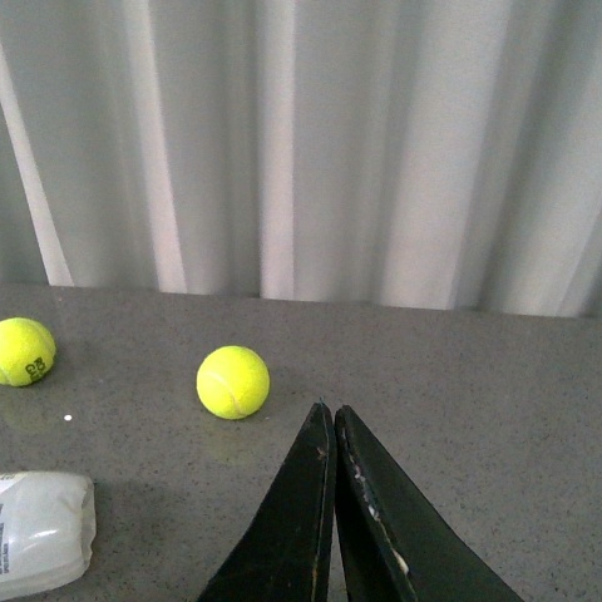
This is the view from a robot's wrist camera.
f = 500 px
- What distance separates the tennis ball at x=233, y=375 from the camera? Answer in inches.
- About 17.6 inches.
- Can you estimate how wide the tennis ball at x=233, y=375 actually is? Answer in inches.
- It's about 2.6 inches across.
